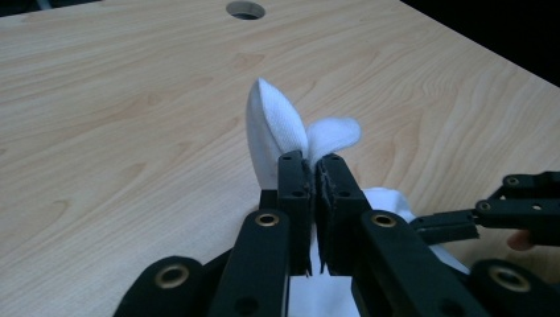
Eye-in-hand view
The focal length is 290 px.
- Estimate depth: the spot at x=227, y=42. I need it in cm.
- approximately 31.4 cm
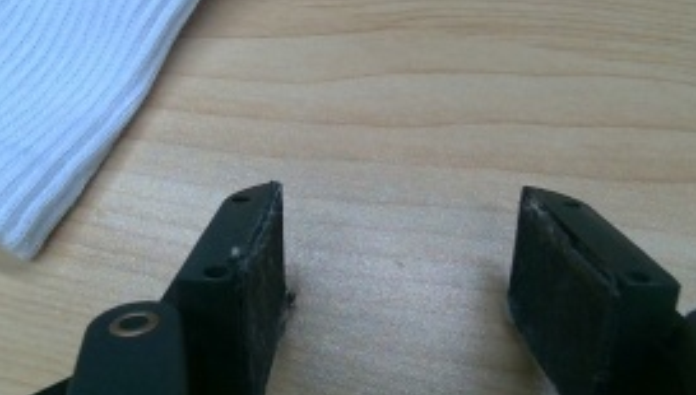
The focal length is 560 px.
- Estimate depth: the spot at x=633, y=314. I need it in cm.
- approximately 6.3 cm
